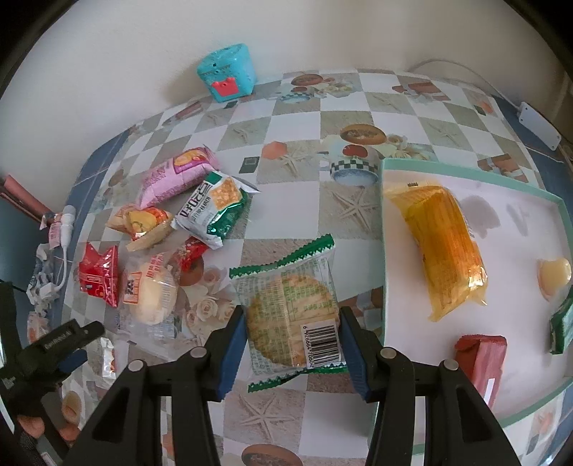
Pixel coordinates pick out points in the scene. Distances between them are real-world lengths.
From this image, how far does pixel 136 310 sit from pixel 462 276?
24.7cm

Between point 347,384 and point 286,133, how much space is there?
265 millimetres

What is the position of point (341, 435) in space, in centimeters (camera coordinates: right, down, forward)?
(3.9, 14.0, 12.2)

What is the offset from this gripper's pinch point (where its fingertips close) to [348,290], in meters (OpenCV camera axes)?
(0.043, -0.007, 0.034)

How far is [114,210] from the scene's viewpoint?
0.886 feet

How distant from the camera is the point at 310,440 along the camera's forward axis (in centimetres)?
12.5

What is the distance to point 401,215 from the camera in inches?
6.73

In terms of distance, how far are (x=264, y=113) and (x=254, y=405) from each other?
1.115ft

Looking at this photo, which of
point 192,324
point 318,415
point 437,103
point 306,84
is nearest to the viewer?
point 318,415

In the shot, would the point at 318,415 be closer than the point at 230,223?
Yes

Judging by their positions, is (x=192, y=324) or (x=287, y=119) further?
(x=287, y=119)

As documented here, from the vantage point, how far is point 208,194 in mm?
190

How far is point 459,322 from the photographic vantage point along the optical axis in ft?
0.429

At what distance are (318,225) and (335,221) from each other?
0.049ft

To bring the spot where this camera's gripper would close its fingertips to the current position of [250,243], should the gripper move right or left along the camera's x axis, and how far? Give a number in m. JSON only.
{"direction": "left", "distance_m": 0.037}

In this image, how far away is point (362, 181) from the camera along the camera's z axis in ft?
0.638

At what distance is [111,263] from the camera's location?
196 millimetres

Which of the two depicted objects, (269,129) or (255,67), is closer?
(269,129)

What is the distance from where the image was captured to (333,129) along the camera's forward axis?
0.227 meters

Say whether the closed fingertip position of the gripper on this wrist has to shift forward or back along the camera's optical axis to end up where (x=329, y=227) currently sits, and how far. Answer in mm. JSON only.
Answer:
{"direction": "forward", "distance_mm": 56}

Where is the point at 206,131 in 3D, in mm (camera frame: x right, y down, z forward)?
(-127, -183, 280)

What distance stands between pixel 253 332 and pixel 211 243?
0.104 meters

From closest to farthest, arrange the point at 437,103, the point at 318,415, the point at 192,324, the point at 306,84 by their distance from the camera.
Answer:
the point at 318,415 < the point at 192,324 < the point at 437,103 < the point at 306,84

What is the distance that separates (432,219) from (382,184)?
0.159ft

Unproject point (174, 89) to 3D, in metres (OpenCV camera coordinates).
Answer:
(-0.248, -0.350, 0.327)

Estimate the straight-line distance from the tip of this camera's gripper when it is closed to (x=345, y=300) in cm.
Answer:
5.1

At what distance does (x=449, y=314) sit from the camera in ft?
0.445
